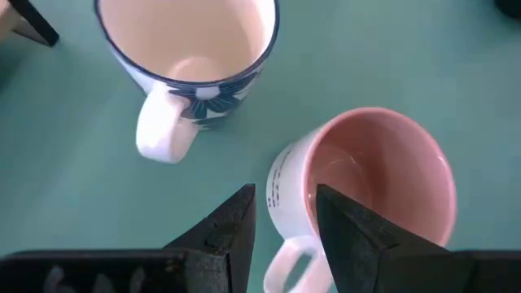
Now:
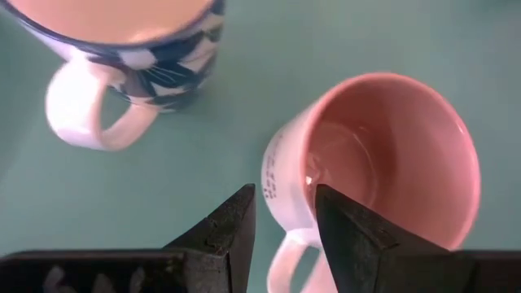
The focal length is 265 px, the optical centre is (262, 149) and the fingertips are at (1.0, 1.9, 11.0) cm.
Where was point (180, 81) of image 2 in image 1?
[227, 108]
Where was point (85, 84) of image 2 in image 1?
[166, 110]
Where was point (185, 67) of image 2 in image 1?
[235, 97]
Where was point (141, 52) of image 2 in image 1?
[211, 88]
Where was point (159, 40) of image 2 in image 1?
[229, 80]
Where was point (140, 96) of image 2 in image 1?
[192, 118]
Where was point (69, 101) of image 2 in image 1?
[153, 123]
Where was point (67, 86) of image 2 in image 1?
[153, 111]
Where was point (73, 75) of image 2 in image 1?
[157, 103]
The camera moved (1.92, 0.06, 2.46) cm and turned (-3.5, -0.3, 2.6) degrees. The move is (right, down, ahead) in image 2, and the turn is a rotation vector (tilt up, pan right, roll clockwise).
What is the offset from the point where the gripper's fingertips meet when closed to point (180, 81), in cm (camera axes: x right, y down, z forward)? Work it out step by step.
Match in image 1: (227, 108)
Lens distortion: small
Corrected for the turn = (227, 108) rotated by (3.5, 0.3, -2.6) degrees = (226, 93)
Disparity in x = 226 - 180 = 46 px
Pixels from centre = 226 - 262 = -36 px
Depth = (focal length * move right - pixels from centre * move ahead) / disparity = (265 * 1.92 - (-36) * 2.46) / 46 = (508.8 - (-88.56)) / 46 = 597.36 / 46 = 13.0 cm
Right of the camera = (x - centre x) * depth / focal length = (180 - 262) * 13.0 / 265 = -4.0 cm
Down from the camera = (y - centre y) * depth / focal length = (81 - 149) * 13.0 / 265 = -3.3 cm
Offset = (right, down, depth) - fingertips = (-4.0, -3.3, 13.0) - (1.0, 1.9, 11.0) = (-5.0, -5.2, 2.0) cm
Between the fingers? no
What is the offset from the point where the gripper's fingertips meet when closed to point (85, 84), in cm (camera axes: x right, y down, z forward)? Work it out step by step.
Match in image 1: (166, 110)
Lens distortion: small
Corrected for the turn = (166, 110) rotated by (3.5, 0.3, -2.6) degrees = (165, 98)
Disparity in x = 165 - 85 = 80 px
Pixels from centre = 165 - 262 = -97 px
Depth = (focal length * move right - pixels from centre * move ahead) / disparity = (265 * 1.92 - (-97) * 2.46) / 80 = (508.8 - (-238.62)) / 80 = 747.42 / 80 = 9.3 cm
Right of the camera = (x - centre x) * depth / focal length = (85 - 262) * 9.3 / 265 = -6.2 cm
Down from the camera = (y - centre y) * depth / focal length = (84 - 149) * 9.3 / 265 = -2.3 cm
Offset = (right, down, depth) - fingertips = (-6.2, -2.3, 9.3) - (1.0, 1.9, 11.0) = (-7.2, -4.2, -1.7) cm
Between the fingers? no
